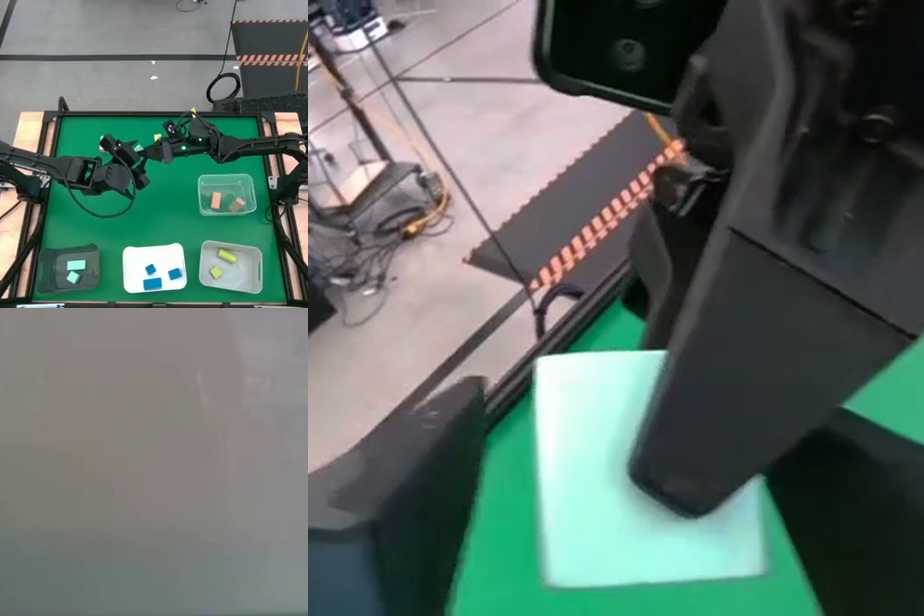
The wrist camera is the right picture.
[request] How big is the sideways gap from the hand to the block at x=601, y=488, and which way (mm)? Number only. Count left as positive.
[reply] 6
